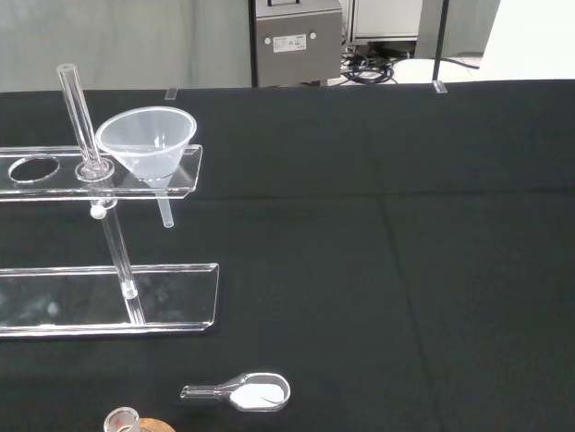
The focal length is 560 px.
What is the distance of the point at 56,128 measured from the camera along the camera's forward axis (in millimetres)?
952

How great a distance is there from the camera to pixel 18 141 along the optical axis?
920 mm

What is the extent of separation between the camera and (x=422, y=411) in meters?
0.55

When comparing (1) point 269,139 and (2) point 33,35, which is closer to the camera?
(1) point 269,139

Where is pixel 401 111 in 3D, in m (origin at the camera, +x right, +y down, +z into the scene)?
(0.202, -0.185, 0.999)

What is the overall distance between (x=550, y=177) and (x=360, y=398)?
0.49m

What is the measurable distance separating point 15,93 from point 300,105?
522 mm

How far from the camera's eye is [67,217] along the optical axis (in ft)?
2.54

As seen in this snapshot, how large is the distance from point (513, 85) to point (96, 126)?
29.99 inches

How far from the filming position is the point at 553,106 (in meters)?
1.01

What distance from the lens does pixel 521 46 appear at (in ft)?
4.92

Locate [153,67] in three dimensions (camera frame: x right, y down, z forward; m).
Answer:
(-0.401, -0.449, 1.712)

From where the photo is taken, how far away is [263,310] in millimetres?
646

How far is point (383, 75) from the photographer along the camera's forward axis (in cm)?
220.2

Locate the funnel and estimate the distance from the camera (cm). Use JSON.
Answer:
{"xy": [147, 142], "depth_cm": 54.2}

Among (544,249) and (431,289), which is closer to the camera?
(431,289)

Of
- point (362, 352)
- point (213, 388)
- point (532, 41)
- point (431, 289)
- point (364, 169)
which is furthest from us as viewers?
point (532, 41)

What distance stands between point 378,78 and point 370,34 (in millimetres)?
236
